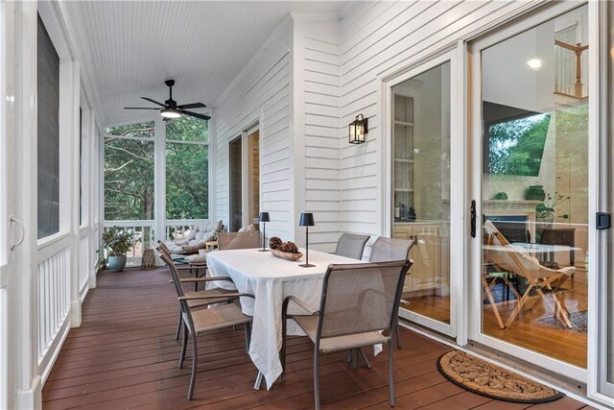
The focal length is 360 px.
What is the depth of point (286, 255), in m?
3.065
